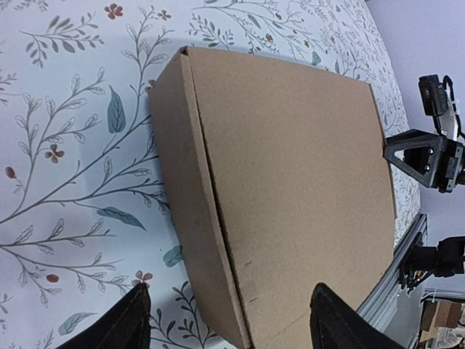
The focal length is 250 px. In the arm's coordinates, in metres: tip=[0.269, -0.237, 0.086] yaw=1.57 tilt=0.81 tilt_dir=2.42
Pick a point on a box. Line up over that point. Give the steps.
Box: pixel (275, 170)
Where the gripper would land: (160, 259)
Offset right in the picture ≈ 0.048 m
Offset up in the picture ≈ 0.060 m
Picture right, in the arm's axes = (cos(yaw), sin(yaw)) = (cos(1.57), sin(1.57)) = (0.001, 1.000)
Picture up, in the arm's axes = (-sin(yaw), cos(yaw)) = (-1.000, 0.001)
Move = offset right * picture right + offset up * picture up = 0.048 * (0.001, 1.000) + 0.060 * (-1.000, 0.001) = (-0.060, 0.048) m
Goal = tip + move = (0.269, -0.237) + (-0.060, 0.048) = (0.209, -0.189) m
Distance to move = sqrt((-0.060)^2 + 0.048^2) = 0.077 m
Already lined up (within 0.02 m)? 0.077 >= 0.02, so no
